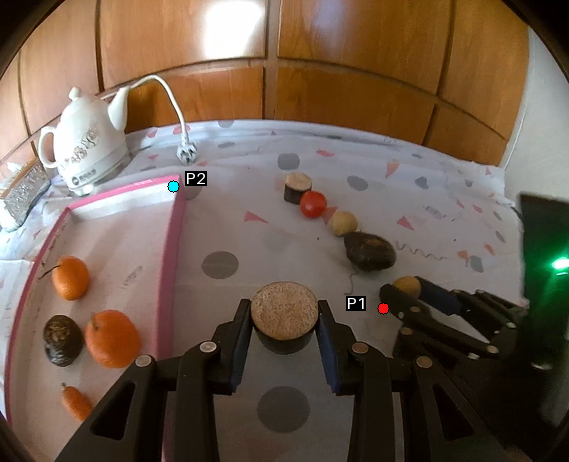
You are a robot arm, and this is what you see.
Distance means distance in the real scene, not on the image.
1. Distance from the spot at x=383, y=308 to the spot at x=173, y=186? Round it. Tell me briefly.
Roughly 24 cm.
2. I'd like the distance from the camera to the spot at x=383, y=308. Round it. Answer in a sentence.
I'd estimate 16 cm.
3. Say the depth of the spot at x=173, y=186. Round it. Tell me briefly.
Roughly 22 cm from the viewpoint.
